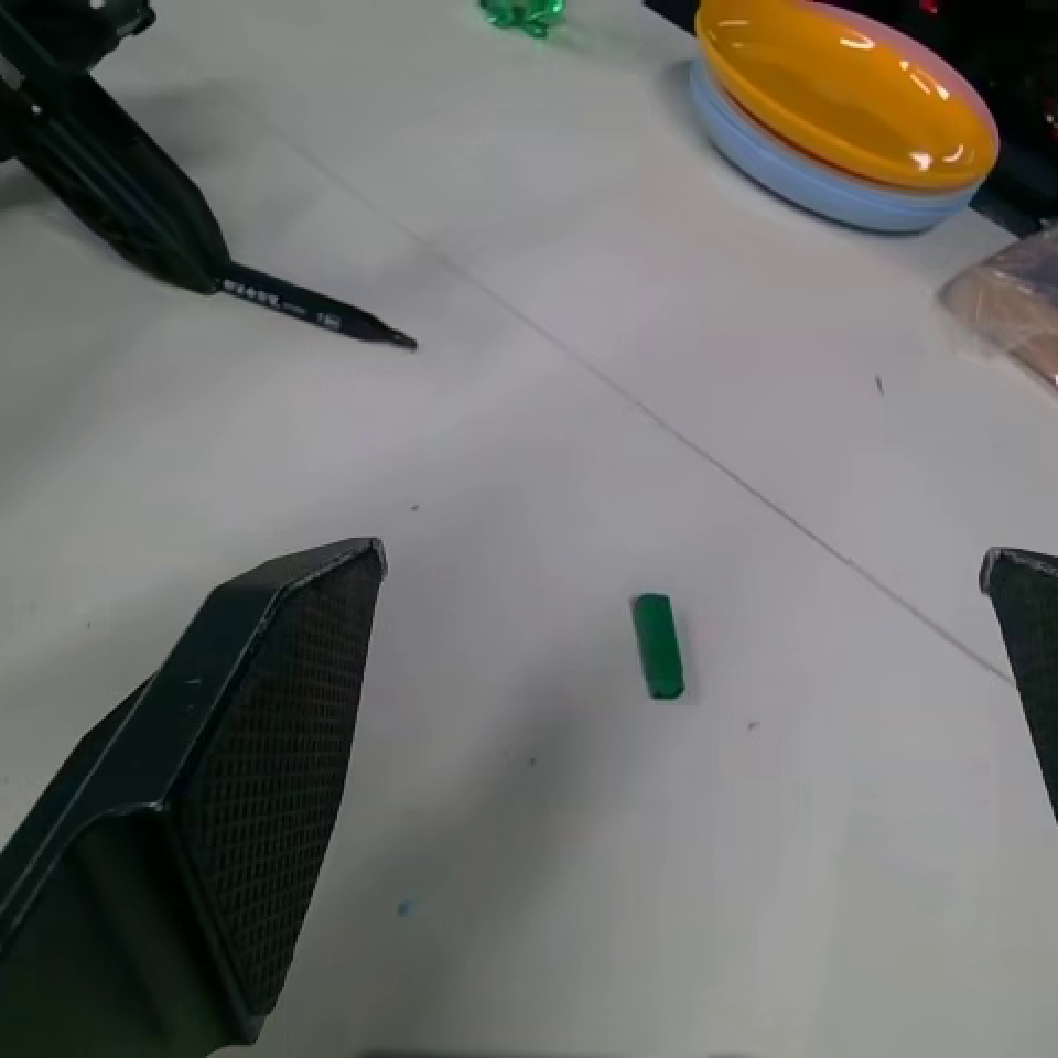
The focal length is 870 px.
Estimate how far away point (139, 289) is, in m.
0.312
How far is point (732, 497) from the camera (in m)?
0.342
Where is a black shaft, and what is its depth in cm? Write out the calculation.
Location: (270, 292)
Endpoints: (225, 276), (418, 347)
Size in the image = sqrt((418 - 225)^2 + (347 - 276)^2) = 206 px
True size: about 7.4 cm
Distance = focal length * true size / size in the image = 870 * 7.4 / 206 = 31.3 cm
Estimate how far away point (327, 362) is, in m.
0.320
